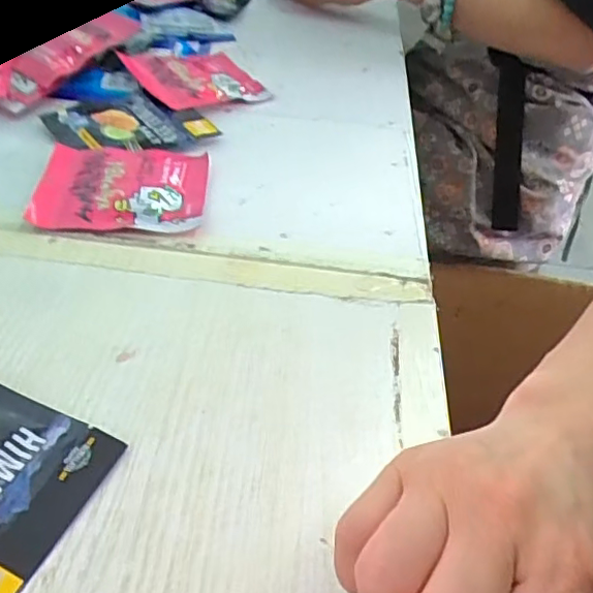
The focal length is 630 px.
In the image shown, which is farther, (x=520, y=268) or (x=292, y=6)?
(x=520, y=268)

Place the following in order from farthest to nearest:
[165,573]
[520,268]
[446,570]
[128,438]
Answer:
1. [520,268]
2. [128,438]
3. [165,573]
4. [446,570]

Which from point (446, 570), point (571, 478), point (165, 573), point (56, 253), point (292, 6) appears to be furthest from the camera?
point (292, 6)

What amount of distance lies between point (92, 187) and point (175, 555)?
254 millimetres

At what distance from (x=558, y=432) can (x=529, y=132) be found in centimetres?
63.0

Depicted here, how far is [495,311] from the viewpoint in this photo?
0.901 metres

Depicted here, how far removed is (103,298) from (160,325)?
0.042m

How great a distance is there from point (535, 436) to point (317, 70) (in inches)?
18.98

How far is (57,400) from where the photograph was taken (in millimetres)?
288

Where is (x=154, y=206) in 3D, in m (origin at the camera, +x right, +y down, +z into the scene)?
(-0.091, -0.058, 0.404)

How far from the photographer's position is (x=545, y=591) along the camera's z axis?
169 millimetres

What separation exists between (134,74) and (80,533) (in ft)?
1.300

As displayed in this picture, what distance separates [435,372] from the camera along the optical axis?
1.080 feet

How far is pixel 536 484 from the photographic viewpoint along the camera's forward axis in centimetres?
18.8

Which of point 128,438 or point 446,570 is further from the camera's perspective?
point 128,438

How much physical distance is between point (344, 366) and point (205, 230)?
0.425 ft

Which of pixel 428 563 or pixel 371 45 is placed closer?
pixel 428 563

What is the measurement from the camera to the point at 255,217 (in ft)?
1.354

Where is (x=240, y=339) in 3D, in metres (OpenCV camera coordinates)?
(-0.030, 0.023, 0.331)

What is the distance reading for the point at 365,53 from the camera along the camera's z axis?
0.644m

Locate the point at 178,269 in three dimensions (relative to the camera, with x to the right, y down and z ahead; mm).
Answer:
(-70, -16, 370)

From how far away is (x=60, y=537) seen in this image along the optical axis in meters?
0.245

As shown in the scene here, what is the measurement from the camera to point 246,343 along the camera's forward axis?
32.8 centimetres
